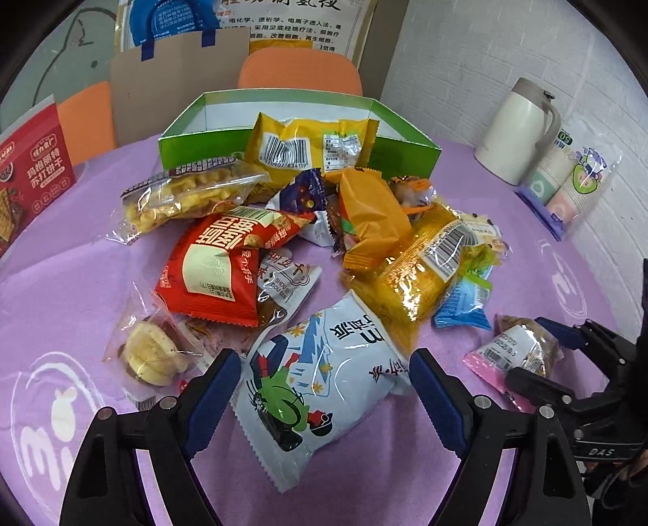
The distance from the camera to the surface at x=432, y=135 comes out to 27.1 inches.
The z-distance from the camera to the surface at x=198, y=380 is 3.0 inches.
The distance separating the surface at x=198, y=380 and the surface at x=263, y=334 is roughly 2.0 inches.
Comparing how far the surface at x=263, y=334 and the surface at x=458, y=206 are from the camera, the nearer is the surface at x=263, y=334.
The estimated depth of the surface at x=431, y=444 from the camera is 4.7 inches.
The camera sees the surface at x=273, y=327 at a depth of 5.1 inches.
